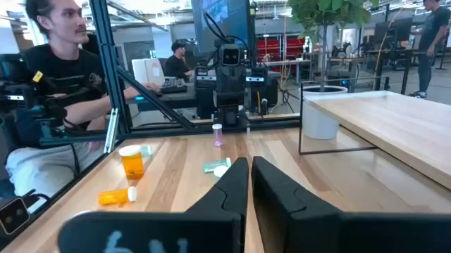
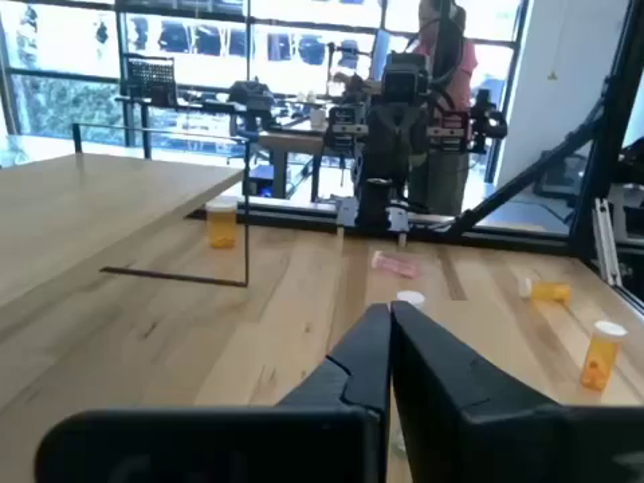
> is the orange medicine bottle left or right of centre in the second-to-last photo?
left
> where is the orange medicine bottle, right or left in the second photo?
right
